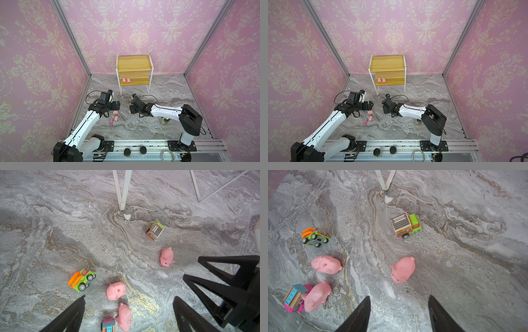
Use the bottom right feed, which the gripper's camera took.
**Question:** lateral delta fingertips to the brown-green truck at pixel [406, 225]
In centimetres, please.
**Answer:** right 1.2cm

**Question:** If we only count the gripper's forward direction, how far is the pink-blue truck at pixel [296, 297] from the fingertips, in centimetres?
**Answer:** 4.6cm

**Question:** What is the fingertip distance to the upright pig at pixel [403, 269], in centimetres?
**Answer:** 5.6cm

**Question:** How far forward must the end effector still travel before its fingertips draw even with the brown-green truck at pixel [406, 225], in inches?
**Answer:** 3.4in

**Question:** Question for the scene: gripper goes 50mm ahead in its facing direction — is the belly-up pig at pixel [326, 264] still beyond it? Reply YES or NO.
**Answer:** YES

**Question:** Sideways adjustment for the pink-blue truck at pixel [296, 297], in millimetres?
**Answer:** left 185mm

